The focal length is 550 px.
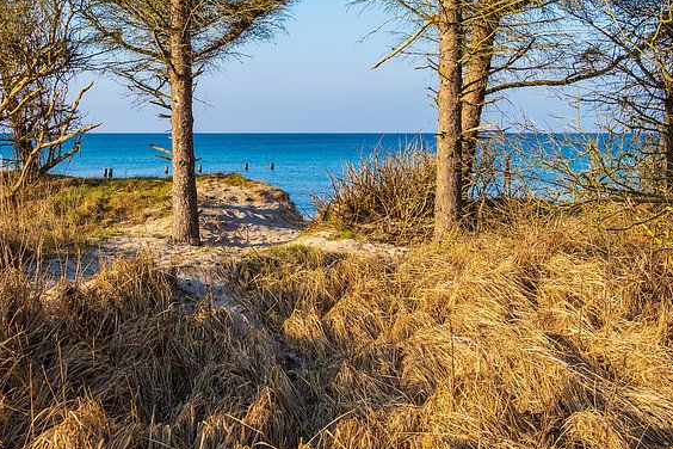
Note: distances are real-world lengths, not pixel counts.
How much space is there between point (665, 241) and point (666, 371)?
2.17 metres

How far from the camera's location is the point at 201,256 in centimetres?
657

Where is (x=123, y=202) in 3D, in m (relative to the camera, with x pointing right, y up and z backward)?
(-4.00, 0.41, -9.94)

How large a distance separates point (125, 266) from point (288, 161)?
42882 mm

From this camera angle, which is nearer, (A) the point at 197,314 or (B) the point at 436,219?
(A) the point at 197,314

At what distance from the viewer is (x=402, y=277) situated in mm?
6022

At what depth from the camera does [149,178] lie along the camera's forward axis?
38.8 ft

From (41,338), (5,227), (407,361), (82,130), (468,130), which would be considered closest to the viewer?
(41,338)

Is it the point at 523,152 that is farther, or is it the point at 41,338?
the point at 523,152

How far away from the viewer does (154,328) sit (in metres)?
4.59

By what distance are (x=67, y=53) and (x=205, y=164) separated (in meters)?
32.9

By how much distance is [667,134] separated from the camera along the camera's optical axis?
892 cm

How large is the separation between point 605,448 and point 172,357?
3164mm

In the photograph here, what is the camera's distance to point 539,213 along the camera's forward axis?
7274 mm

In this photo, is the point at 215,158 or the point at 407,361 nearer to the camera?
the point at 407,361

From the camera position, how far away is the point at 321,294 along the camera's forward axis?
18.9ft

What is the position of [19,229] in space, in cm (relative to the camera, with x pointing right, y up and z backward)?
(-360, -6, -594)

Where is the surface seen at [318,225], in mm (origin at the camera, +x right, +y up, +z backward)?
(-320, -5, -8949)

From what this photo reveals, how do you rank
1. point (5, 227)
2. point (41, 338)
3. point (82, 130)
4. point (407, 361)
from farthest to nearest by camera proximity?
point (82, 130) > point (5, 227) > point (407, 361) > point (41, 338)

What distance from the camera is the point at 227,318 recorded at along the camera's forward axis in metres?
5.00

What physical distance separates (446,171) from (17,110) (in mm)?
8307

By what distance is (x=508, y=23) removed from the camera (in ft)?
23.1

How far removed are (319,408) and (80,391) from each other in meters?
1.70
